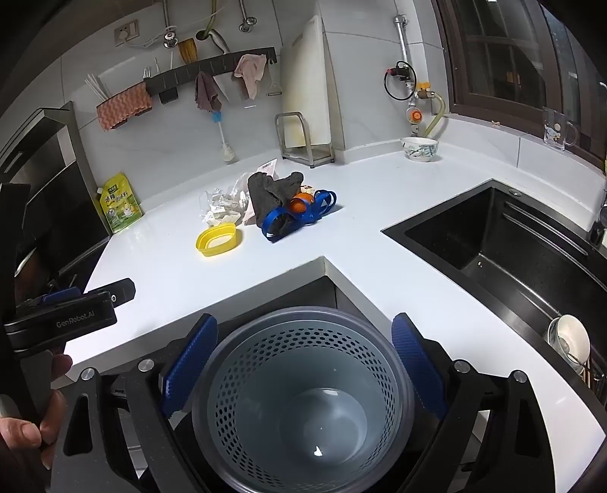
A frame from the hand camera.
Prompt: Between the grey perforated bin @ (304, 394) and the black sink @ (505, 243), what's the distance? Measure in inches. Digits only.
Response: 24.2

Prompt: depth from camera for the grey perforated bin @ (304, 394)
Measure in inches. Digits only.
Response: 17.8

Prompt: What's farther from the viewpoint: the black sink @ (505, 243) or the spot at pixel (199, 303)?
Response: black sink @ (505, 243)

Prompt: Estimate the camera's range to the spot at pixel (452, 239). Measure in inches. Digits only.
Response: 15.8

Prompt: please estimate depth for the spot at pixel (382, 357)
Measure in inches. Digits only.
Response: 10.4

Prompt: Measure how far the spot at pixel (382, 357) and the spot at pixel (265, 73) are from each other. Measure in inches. Digits only.
Response: 31.8

Prompt: How far is the spot at pixel (398, 396) located from the spot at pixel (364, 284)? Measure in inches. Digits only.
Response: 5.4

